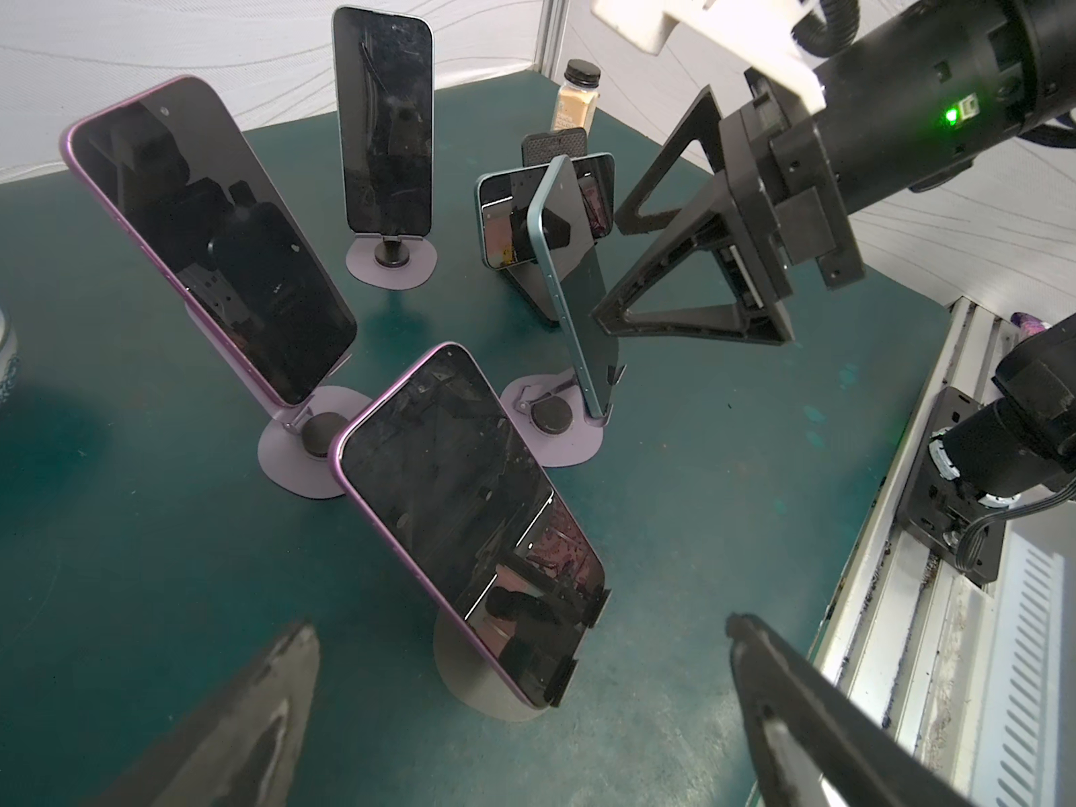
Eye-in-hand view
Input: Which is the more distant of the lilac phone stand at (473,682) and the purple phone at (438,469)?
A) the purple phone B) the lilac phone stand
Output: B) the lilac phone stand
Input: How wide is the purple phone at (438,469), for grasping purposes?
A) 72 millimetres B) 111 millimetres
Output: A) 72 millimetres
